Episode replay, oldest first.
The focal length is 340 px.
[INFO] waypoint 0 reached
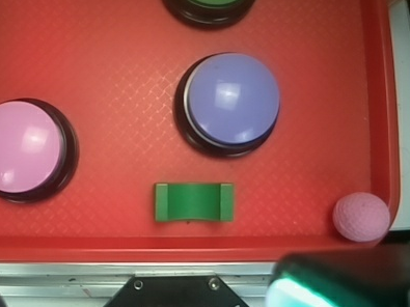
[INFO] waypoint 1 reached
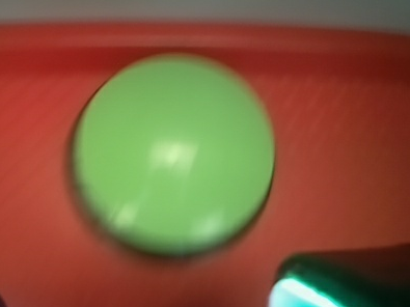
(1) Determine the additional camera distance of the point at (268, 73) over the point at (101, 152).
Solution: 4.8 centimeters.
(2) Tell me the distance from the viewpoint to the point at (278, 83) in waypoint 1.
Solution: 15.6 centimeters.
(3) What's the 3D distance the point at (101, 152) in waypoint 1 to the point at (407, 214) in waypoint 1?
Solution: 13.5 centimeters.
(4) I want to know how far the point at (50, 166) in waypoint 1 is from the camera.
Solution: 13.4 centimeters.
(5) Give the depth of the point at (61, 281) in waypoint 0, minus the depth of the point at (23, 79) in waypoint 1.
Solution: 13.2 centimeters.
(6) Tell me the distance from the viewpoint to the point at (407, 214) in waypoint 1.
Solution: 15.9 centimeters.
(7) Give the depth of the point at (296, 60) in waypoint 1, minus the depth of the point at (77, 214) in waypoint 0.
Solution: -11.7 centimeters.
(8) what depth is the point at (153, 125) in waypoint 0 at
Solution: 29.7 centimeters.
